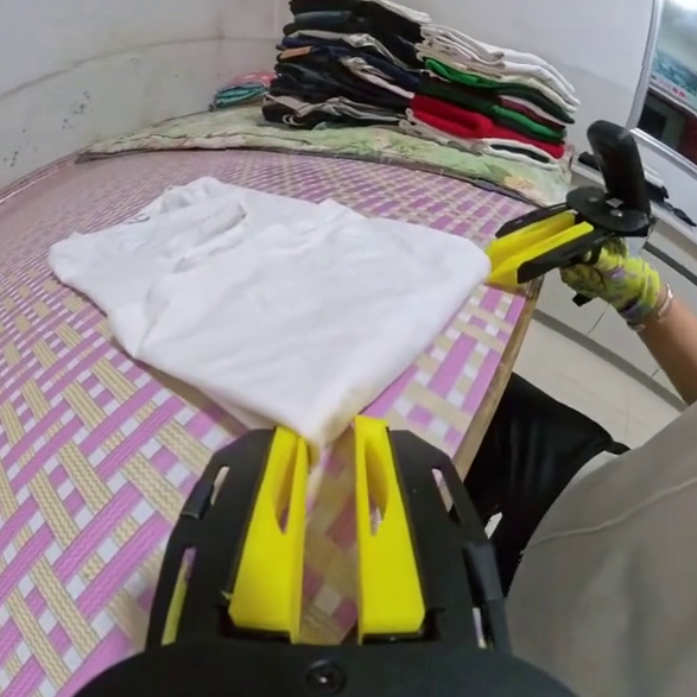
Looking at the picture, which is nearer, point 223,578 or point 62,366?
point 223,578

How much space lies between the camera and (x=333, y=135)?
2.648ft

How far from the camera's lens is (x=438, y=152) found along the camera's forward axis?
67.5 cm

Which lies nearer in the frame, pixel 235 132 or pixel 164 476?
pixel 164 476

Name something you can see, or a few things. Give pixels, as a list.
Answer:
- white shirt [268, 295]
- pink woven mat [7, 502]

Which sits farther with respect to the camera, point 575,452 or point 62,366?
point 575,452

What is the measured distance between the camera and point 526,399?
1.545ft

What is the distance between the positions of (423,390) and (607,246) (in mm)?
268

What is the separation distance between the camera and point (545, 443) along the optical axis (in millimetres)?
411

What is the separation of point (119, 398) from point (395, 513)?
0.695 ft

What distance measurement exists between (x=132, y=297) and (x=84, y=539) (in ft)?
0.689

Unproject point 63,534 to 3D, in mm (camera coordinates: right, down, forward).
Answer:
(-163, 95, 126)

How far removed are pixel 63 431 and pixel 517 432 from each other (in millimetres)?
516

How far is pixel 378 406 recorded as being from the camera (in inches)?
8.07

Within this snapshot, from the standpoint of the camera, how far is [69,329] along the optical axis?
0.257m

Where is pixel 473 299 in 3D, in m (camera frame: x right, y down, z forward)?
(0.115, -0.048, 0.301)

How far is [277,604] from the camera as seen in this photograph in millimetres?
53

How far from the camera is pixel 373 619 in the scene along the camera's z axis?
0.052m
